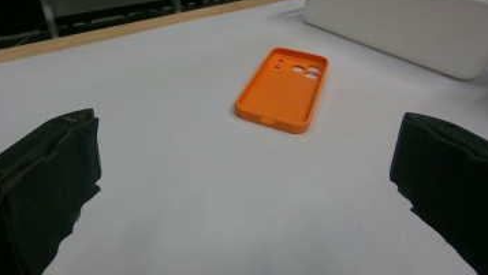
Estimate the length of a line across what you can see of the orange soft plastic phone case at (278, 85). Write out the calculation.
Actual span ≈ 7.5 cm
Edges: (252, 77), (316, 98)
Span in the image = √((316 − 252)² + (98 − 77)²) = 67 px
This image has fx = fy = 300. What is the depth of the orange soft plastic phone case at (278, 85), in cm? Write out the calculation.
Distance from the camera = focal length × actual span ÷ span in the image = 300 × 7.5 ÷ 67 = 33.6 cm
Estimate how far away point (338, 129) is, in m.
0.284
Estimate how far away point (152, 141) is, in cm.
26.1
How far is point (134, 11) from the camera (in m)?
2.172
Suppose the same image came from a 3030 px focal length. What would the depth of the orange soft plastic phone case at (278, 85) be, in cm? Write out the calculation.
Distance from the camera = focal length × actual span ÷ span in the image = 3030 × 7.5 ÷ 67 = 339.2 cm
